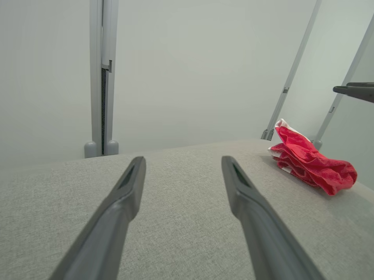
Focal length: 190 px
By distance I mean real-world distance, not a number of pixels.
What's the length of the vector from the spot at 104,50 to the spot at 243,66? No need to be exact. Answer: 59 centimeters
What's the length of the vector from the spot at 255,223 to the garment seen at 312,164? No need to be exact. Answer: 36 centimeters
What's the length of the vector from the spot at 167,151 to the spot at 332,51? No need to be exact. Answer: 118 centimeters
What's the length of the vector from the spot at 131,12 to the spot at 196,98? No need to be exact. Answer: 38 centimeters
